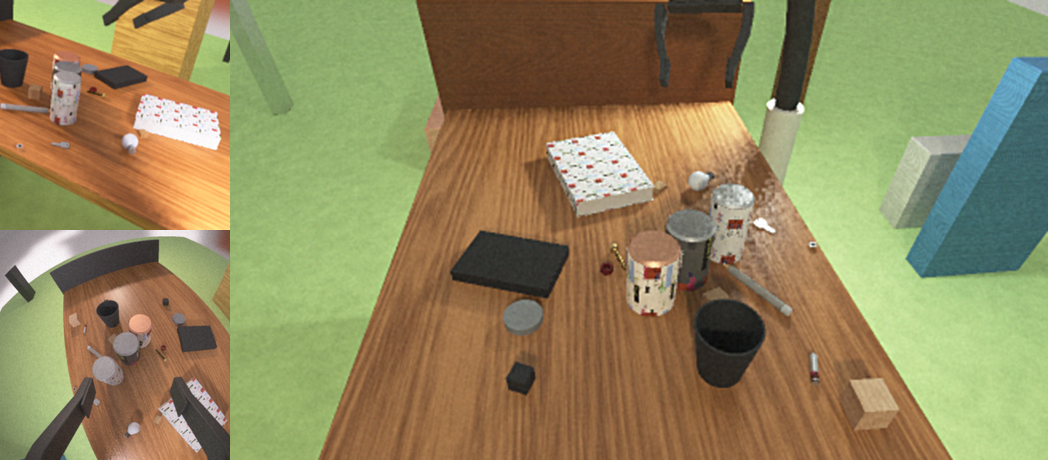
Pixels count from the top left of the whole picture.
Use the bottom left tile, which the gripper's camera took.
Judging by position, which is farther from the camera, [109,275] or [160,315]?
[109,275]

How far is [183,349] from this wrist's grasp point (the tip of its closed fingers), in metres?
0.32

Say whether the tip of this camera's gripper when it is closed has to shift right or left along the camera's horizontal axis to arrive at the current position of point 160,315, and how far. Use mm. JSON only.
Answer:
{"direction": "right", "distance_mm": 172}

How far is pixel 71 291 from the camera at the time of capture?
68.3 cm

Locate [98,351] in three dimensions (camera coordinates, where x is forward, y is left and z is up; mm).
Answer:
(448, 63, -23)

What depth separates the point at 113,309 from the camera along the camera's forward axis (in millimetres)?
464

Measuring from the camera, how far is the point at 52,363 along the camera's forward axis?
137.4cm

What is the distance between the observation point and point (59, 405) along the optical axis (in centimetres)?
111.9

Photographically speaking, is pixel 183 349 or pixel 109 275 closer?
pixel 183 349

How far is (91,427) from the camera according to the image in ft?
1.08

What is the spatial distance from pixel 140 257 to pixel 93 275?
0.35 metres

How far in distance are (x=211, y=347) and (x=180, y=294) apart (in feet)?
1.05

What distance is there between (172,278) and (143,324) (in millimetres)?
486

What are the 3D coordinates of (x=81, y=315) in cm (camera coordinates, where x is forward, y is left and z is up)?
(55.5, 17.2, 14.7)

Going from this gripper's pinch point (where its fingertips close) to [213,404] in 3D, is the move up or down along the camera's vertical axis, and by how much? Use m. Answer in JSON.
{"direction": "down", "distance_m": 0.149}

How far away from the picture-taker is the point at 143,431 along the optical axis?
0.959 ft

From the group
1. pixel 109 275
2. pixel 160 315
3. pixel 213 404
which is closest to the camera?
pixel 213 404

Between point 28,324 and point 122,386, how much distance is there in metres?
2.44

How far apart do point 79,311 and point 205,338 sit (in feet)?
1.96

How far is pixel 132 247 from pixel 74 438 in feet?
5.81

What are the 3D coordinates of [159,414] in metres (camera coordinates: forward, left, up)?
(0.305, -0.138, -0.223)

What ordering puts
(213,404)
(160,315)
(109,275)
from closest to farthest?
(213,404) → (160,315) → (109,275)

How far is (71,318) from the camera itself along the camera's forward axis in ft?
1.65

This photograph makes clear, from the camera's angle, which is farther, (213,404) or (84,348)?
(84,348)

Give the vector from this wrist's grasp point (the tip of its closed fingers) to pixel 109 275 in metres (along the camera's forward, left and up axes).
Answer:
(0.551, 0.062, 0.499)

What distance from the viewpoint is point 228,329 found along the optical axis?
1.01 m

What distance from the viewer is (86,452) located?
2.717 feet
